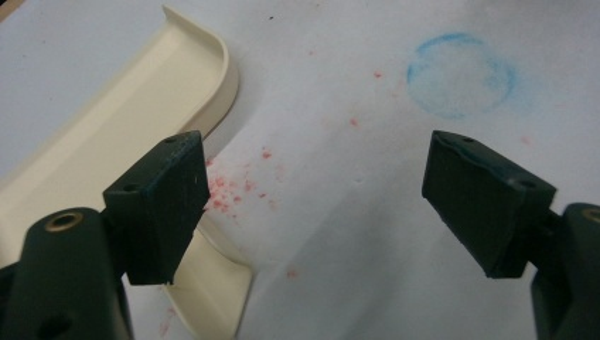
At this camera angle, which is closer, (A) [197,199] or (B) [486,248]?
(B) [486,248]

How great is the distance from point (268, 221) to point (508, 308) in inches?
3.75

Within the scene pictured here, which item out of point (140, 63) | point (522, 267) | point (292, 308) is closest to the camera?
point (522, 267)

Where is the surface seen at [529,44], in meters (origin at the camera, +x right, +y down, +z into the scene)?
(0.105, -0.057, 0.138)

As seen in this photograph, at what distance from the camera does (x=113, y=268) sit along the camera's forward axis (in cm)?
6.0

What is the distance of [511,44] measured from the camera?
0.461ft

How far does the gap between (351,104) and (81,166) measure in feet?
0.54

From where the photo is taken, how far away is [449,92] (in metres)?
0.14

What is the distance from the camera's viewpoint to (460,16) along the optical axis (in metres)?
0.15

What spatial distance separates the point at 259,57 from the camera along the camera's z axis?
181 mm

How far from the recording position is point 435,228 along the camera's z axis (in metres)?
0.12

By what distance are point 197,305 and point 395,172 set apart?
99mm

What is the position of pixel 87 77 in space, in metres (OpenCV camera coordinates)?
(-0.155, -0.068, 0.223)

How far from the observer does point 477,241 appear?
0.258 ft

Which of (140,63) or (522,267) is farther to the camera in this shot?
(140,63)

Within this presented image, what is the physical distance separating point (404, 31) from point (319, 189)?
3.76 inches

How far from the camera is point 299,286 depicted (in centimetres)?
12.4

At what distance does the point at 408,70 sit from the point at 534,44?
0.06m

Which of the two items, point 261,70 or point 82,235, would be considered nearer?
point 82,235

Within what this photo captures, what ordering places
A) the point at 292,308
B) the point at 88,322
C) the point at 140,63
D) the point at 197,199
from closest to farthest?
the point at 88,322, the point at 197,199, the point at 292,308, the point at 140,63

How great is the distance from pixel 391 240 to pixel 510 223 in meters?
0.06

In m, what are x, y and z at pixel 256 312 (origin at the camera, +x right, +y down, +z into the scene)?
(-0.017, 0.058, 0.124)

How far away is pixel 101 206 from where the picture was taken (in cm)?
16.9
